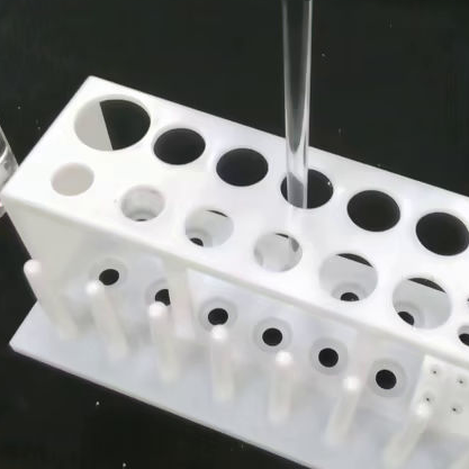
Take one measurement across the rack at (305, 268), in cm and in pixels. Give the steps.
Physical size: about 13.1 cm
Edges: (245, 440), (337, 155)
Apparent size = sqrt((337 - 245)^2 + (440 - 155)^2) = 299 px
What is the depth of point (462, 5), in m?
0.48
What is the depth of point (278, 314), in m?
0.33
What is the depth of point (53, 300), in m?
0.29
